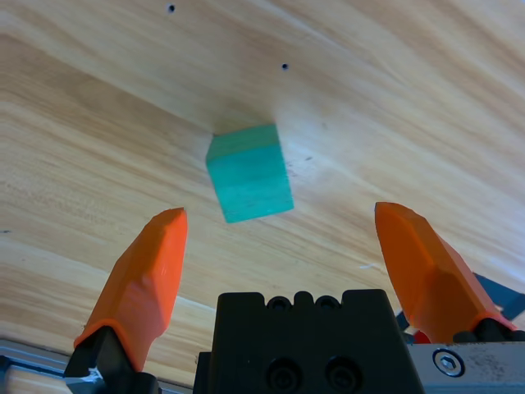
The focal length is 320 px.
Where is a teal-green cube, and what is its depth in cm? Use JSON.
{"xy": [244, 160], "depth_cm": 16.6}
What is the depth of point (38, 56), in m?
0.176
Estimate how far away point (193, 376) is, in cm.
31.8
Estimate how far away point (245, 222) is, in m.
0.232
